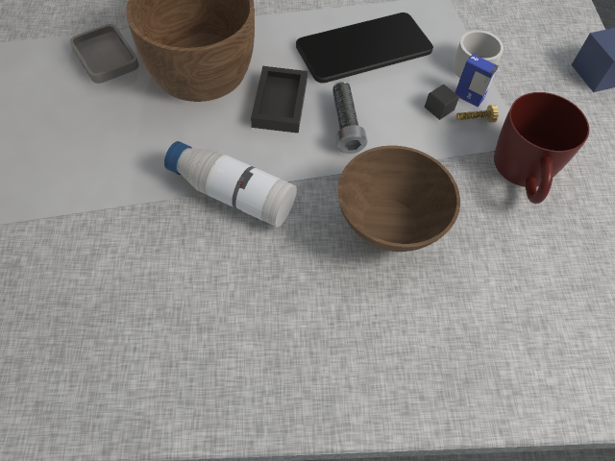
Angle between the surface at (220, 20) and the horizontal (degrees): 77°
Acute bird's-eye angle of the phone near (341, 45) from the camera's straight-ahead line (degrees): 63°
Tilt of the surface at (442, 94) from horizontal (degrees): 1°
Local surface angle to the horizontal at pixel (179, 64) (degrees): 88°
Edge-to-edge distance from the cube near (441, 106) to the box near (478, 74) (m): 0.017 metres
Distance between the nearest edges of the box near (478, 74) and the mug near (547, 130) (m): 0.047 metres
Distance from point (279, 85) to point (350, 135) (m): 0.117 metres
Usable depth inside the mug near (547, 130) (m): 0.057 metres
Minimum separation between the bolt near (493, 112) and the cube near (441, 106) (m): 0.009 metres
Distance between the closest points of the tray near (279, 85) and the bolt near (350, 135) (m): 0.030 metres
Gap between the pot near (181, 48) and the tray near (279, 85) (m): 0.014 metres
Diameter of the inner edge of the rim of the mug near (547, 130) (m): 0.073 metres
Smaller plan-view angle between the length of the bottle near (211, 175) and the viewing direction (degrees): 67°
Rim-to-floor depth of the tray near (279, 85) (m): 0.008 metres
